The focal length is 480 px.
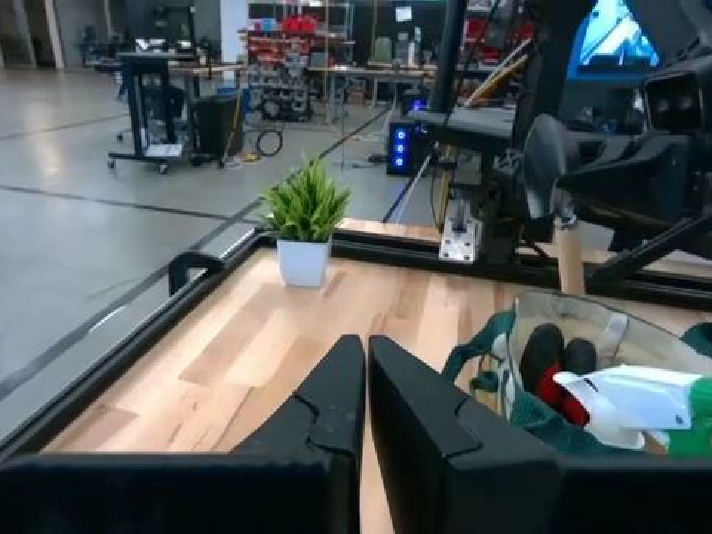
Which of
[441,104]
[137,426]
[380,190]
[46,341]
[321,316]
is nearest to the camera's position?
[137,426]

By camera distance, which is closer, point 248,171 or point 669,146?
point 669,146

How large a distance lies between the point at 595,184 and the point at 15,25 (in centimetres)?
729.7

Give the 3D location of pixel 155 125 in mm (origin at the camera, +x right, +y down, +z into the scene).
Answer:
(-1846, -1299, 4277)

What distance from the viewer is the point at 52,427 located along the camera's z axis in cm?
38.1

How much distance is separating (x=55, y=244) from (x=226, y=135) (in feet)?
6.727

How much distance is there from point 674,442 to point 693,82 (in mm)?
260

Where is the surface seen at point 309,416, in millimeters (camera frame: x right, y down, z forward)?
(-7, 21, 67)

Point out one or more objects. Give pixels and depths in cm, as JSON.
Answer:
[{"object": "green spray bottle", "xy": [654, 399], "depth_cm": 23.3}]

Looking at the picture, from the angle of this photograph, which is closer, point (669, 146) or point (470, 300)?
point (669, 146)

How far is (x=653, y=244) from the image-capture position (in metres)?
0.668

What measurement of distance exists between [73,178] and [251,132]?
1968 mm

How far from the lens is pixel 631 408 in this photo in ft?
0.797

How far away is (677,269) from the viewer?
773mm

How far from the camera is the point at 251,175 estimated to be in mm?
4176

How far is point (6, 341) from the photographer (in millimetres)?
1871

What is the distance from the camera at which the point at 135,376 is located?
0.462m

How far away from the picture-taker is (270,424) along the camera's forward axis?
0.065m
